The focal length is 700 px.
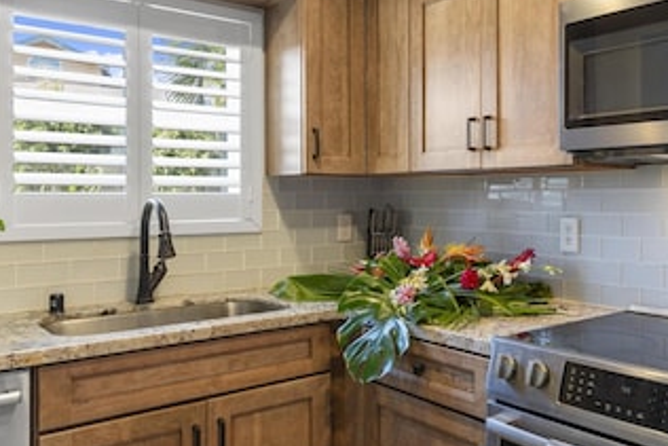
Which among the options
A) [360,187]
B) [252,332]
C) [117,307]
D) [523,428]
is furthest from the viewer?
[360,187]

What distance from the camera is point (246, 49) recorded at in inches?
114

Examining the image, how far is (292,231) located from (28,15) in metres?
1.23

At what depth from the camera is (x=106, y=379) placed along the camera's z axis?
6.68 ft

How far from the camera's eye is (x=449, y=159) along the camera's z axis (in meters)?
2.39

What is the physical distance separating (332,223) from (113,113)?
1.00 meters

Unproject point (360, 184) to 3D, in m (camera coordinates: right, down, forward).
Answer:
(0.13, -0.18, 3.21)

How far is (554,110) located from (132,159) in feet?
5.03

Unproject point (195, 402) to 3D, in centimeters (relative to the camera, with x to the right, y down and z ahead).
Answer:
(-38, 52, 217)

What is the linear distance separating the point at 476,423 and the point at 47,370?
43.8 inches

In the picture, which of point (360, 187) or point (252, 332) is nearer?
point (252, 332)

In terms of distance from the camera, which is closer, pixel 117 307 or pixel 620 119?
pixel 620 119

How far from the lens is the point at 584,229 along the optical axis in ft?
7.48

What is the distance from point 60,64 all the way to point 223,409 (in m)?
1.28

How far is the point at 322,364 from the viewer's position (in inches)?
94.1

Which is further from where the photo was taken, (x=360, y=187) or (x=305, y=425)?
(x=360, y=187)

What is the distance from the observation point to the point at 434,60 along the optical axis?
2.45 meters

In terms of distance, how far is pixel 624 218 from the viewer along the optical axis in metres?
2.14

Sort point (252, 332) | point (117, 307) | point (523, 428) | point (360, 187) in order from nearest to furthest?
point (523, 428) < point (252, 332) < point (117, 307) < point (360, 187)

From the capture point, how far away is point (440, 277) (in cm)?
223

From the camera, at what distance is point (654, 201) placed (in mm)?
2048

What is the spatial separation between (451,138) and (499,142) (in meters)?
0.24

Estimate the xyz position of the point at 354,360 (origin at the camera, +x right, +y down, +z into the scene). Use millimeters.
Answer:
(67, 390, 2041)
